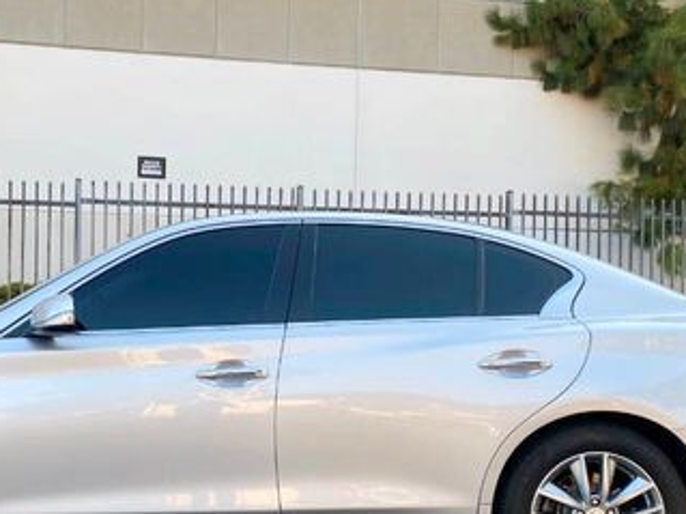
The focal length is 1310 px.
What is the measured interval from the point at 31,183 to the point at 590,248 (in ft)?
23.8

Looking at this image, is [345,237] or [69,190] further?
[69,190]

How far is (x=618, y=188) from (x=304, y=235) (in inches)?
531

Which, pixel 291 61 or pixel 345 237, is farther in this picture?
pixel 291 61

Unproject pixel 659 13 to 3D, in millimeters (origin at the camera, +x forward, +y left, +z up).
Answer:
(17954, -4147, 3193)

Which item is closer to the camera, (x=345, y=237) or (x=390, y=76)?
(x=345, y=237)

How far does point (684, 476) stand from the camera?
5432 millimetres

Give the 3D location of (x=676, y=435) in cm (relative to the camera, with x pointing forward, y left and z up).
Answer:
(531, -132, -71)

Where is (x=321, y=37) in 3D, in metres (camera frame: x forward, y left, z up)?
(17.82, 0.30, 2.94)

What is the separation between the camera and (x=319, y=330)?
17.3ft

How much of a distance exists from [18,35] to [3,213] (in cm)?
227

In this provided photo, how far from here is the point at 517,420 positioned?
5208 mm

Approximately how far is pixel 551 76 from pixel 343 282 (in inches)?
542

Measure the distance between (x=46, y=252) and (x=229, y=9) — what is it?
13.3 ft

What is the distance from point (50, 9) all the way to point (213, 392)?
41.3 ft

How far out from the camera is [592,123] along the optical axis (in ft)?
62.6

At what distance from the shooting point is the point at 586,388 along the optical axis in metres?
5.26

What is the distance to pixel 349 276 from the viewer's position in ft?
17.9

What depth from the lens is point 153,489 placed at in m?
5.05

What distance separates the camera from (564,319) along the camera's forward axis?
214 inches

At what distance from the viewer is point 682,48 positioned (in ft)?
57.0
